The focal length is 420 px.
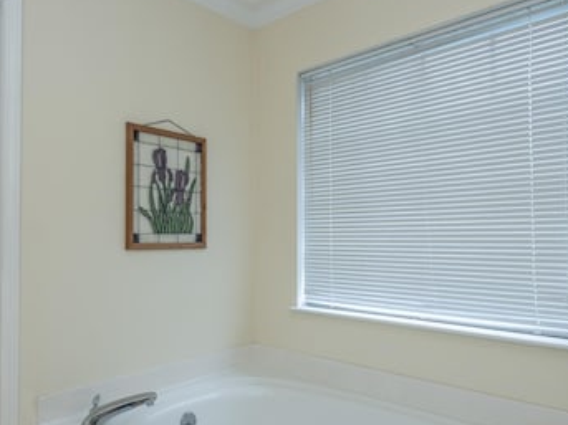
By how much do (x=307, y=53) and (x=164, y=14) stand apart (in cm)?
70

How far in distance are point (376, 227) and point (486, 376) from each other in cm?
75

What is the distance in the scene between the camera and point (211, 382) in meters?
1.94

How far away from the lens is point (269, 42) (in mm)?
2417

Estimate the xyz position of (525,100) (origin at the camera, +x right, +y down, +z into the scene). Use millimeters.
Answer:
(856, -389, 1573)

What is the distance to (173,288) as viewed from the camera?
1.97m

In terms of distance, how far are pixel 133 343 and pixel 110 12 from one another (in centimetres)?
141

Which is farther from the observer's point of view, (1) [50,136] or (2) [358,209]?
(2) [358,209]

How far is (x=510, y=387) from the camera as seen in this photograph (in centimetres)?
147

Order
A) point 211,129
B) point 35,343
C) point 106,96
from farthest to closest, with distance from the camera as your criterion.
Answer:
point 211,129 → point 106,96 → point 35,343

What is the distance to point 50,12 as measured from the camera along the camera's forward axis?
168 centimetres

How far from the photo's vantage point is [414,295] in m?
1.80

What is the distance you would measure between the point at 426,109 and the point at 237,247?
3.74 feet

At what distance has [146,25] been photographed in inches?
77.8

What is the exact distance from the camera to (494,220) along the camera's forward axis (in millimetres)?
1604

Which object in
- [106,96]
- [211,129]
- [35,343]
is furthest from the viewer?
[211,129]

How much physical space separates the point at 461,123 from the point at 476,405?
1079mm

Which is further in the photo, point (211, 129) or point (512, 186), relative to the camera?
point (211, 129)

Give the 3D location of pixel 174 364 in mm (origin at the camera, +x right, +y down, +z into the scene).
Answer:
(-515, 722, 1920)

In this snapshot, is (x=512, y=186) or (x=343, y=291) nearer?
(x=512, y=186)

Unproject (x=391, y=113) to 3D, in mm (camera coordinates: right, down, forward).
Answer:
(473, -427, 1941)

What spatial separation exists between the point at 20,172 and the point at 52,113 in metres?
0.27

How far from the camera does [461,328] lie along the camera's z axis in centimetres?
161
